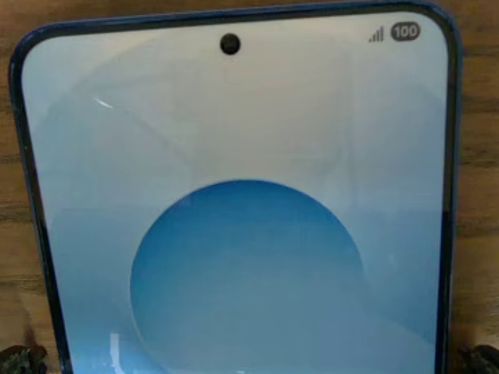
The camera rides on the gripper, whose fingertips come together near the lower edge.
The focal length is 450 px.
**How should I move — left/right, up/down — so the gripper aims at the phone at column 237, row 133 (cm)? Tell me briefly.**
Roughly 0.0 cm left and 5.1 cm up.

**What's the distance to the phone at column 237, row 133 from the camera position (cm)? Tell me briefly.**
About 7.7 cm.

